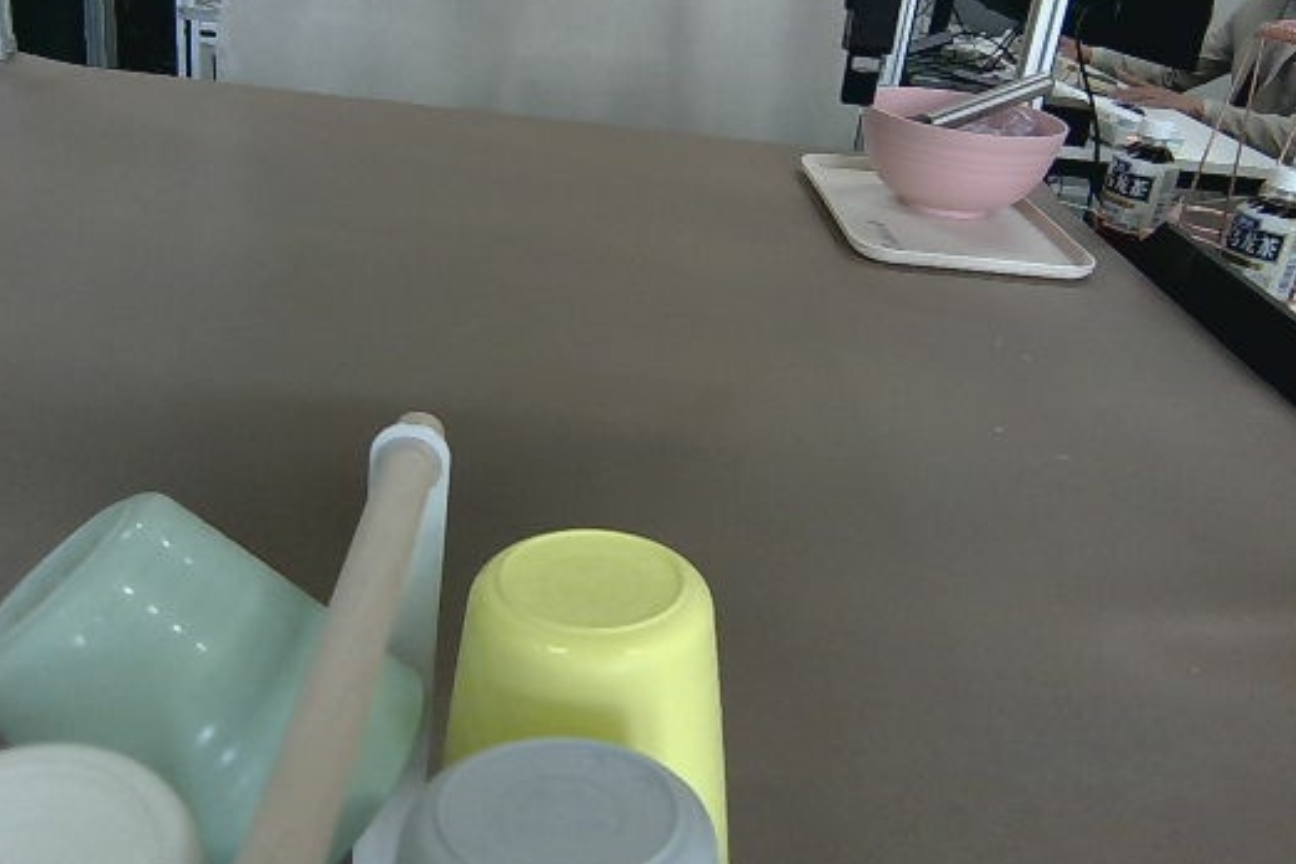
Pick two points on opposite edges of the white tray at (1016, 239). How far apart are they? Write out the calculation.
Physical span ≈ 25.6 cm
Edge pixels: (823, 196), (1093, 266)
Apparent span = √((1093 - 823)² + (266 - 196)²) = 279 px
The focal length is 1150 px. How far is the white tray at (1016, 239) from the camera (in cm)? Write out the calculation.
Distance from the camera = focal length · physical span / apparent span = 1150 · 25.6 / 279 = 105.5 cm
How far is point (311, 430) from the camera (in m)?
0.625
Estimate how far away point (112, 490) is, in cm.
55.6
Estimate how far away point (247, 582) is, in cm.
26.3
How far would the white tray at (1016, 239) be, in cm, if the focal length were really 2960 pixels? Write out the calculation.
Distance from the camera = focal length · physical span / apparent span = 2960 · 25.6 / 279 = 271.6 cm
